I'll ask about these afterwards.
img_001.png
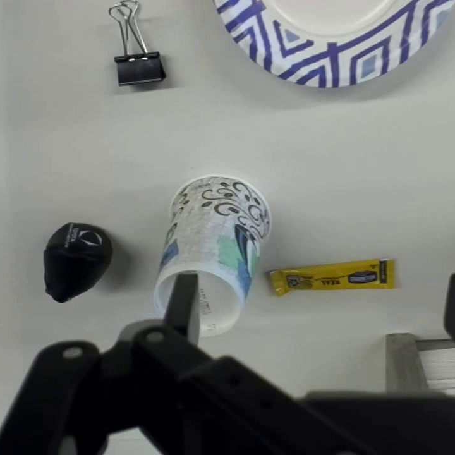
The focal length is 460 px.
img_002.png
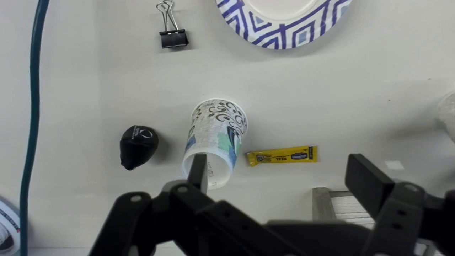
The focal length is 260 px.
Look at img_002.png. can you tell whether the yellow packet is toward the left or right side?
Right.
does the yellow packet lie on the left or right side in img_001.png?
Right.
